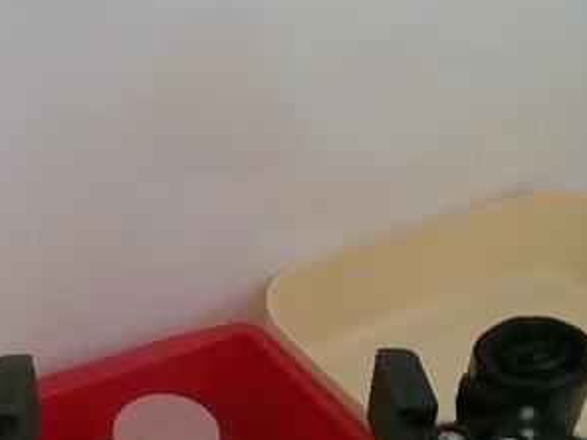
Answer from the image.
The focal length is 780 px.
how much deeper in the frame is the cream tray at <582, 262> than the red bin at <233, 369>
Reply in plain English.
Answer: 10.1 inches farther.
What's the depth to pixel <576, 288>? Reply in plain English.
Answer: 28.4 inches or so.
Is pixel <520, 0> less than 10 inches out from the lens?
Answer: no
